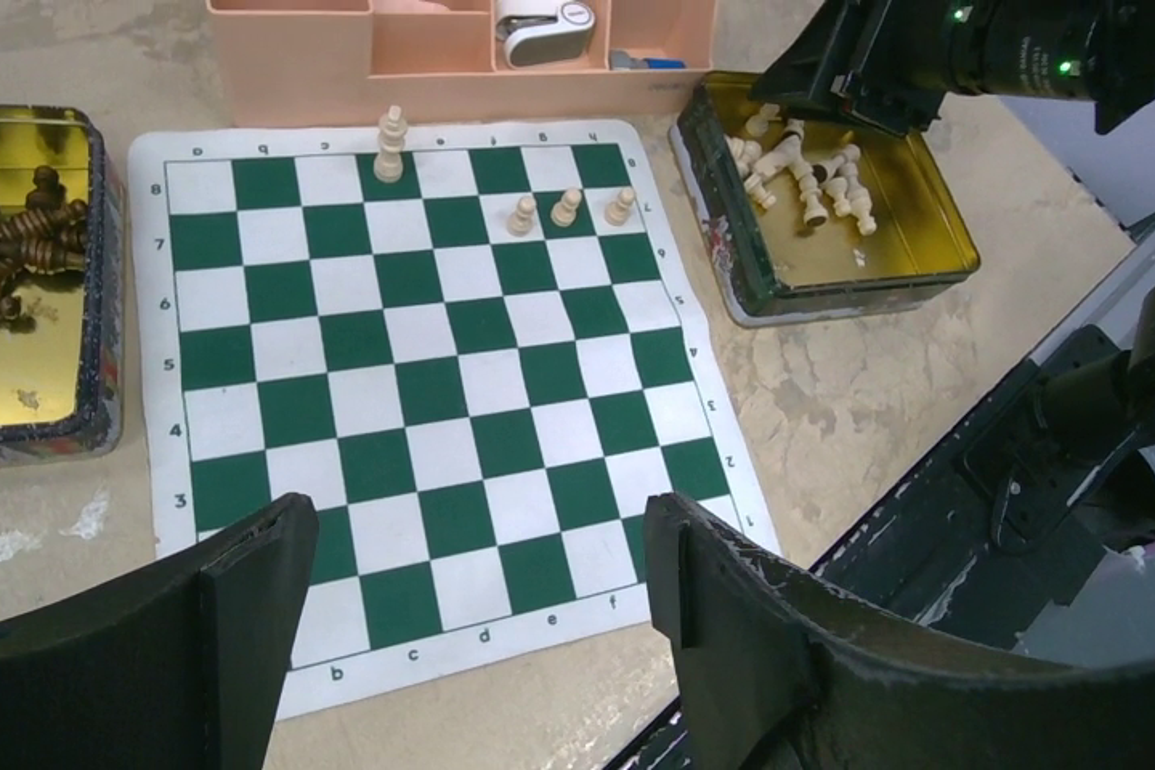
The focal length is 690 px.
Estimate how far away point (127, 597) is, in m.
0.09
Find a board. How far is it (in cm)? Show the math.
Pixel: (441, 372)
Edge pixels: (150, 445), (694, 297)
Span in the image = √((694 - 150)² + (445 - 297)²) = 564 px
Physical span ≈ 33.4 cm
Depth = focal length · physical span / span in the image = 690 · 33.4 / 564 = 40.9 cm
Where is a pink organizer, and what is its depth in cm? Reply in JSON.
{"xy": [323, 60], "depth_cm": 38.8}
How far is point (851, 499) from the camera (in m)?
0.44
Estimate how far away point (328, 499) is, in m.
0.36
